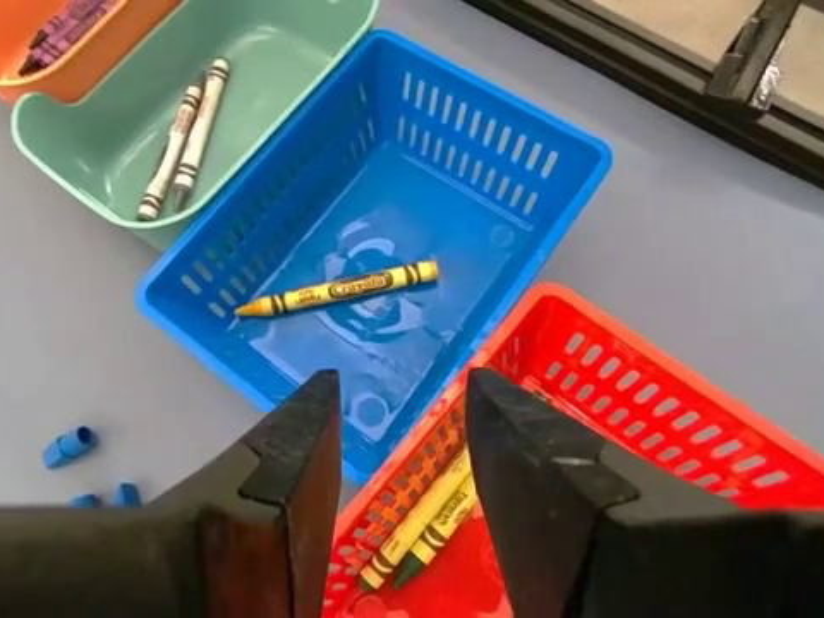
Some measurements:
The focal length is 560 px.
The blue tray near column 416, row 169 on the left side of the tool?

no

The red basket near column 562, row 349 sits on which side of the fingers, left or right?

Looks like right.

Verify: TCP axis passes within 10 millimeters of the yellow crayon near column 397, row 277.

no

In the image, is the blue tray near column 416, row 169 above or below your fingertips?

In the image, the blue tray near column 416, row 169 is above the fingertips.

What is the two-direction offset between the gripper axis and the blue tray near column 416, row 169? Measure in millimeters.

In gripper coordinates, pointing the fingers straight at the blue tray near column 416, row 169 calls for a shift of 21 millimeters right and 22 millimeters up.

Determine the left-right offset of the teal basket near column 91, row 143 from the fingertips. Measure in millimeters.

Close to 137 millimeters left.

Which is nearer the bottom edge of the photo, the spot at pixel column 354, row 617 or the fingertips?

The spot at pixel column 354, row 617 is closer to the bottom edge than the fingertips.

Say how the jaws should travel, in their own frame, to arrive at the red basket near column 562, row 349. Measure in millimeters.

You'd move 65 millimeters right, 29 millimeters down and 87 millimeters forward.

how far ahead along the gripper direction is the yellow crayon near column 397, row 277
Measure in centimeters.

14.0 centimeters in the pointing direction.

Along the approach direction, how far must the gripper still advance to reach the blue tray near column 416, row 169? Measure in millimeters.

Close to 183 millimeters.

